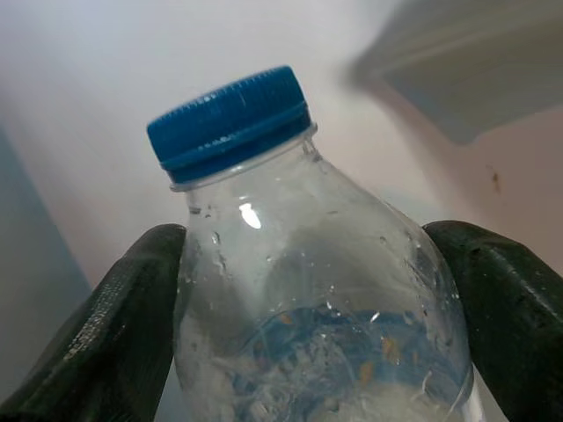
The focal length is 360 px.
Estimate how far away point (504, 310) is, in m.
0.066
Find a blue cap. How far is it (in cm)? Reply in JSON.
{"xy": [230, 114], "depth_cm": 6.1}
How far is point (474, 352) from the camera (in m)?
0.076
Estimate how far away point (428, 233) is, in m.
0.086
